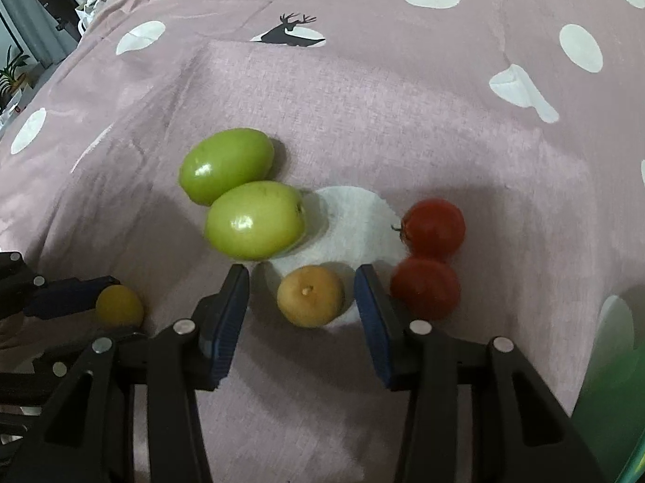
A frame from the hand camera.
If a level laser beam moves upward across the image from its bottom, which of the green apple at (234, 157) or the tan round fruit at (309, 296) does it cross first? Return JSON.
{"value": "the tan round fruit"}
If a horizontal line swept down the image from its top edge, which would it touch first, the green apple at (234, 157) or the tan round fruit at (309, 296)? Return JSON.
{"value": "the green apple"}
